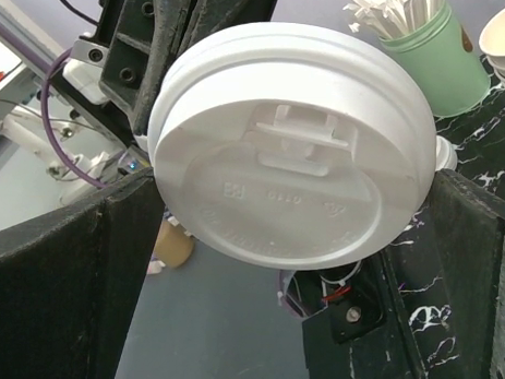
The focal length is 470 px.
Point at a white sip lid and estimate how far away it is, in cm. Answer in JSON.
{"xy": [292, 130], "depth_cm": 12.1}
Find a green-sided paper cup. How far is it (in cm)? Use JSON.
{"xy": [434, 54], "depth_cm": 65.3}
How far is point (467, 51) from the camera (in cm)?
67.8
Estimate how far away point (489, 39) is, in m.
0.450
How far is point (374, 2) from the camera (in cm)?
64.2
